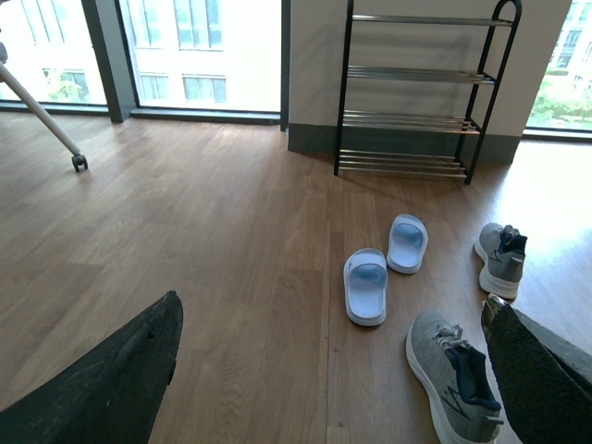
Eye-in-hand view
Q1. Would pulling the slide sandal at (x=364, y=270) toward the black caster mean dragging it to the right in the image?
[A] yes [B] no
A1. [B]

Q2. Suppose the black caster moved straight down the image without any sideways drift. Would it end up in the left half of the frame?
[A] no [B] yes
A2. [B]

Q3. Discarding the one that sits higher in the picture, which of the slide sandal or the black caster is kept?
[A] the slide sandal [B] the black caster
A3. [A]

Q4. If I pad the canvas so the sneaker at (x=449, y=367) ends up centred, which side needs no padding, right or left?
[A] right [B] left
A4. [B]

